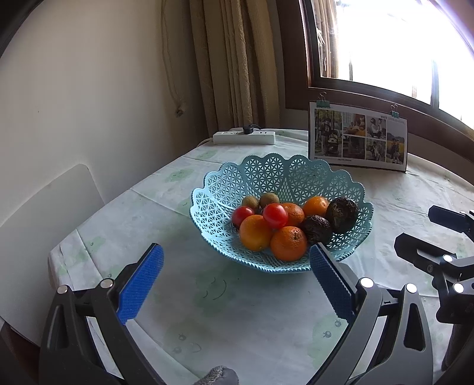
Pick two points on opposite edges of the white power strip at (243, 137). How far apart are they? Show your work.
True size ≈ 18.7 cm
Edge pixels: (212, 137), (275, 138)
Size in pixels = sqrt((275 - 212)^2 + (138 - 137)^2) = 63 px
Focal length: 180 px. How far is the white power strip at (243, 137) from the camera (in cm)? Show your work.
Distance from the camera = focal length * true size / size in pixels = 180 * 18.7 / 63 = 53.4 cm
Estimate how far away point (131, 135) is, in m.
0.588
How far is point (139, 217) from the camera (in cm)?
27.2
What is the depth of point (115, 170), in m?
0.569
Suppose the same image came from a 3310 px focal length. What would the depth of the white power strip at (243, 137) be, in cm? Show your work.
Distance from the camera = focal length * true size / size in pixels = 3310 * 18.7 / 63 = 982.5 cm
